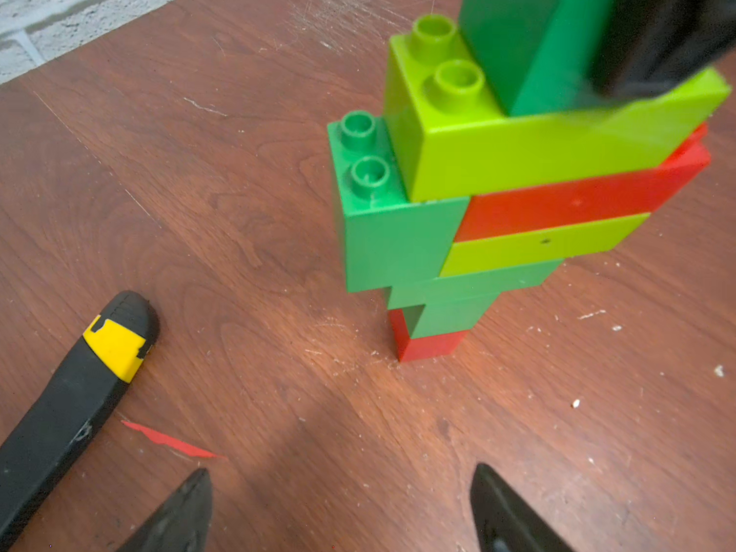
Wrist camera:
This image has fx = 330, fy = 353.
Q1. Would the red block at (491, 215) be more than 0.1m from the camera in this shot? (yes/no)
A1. no

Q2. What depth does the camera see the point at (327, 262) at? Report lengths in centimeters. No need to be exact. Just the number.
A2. 23

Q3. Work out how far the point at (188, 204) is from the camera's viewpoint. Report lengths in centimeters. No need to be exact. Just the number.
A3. 25

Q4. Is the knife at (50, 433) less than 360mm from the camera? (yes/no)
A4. yes

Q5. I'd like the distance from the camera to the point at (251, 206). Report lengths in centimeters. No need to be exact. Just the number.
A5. 25

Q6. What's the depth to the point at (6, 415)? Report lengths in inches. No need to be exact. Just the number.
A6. 7

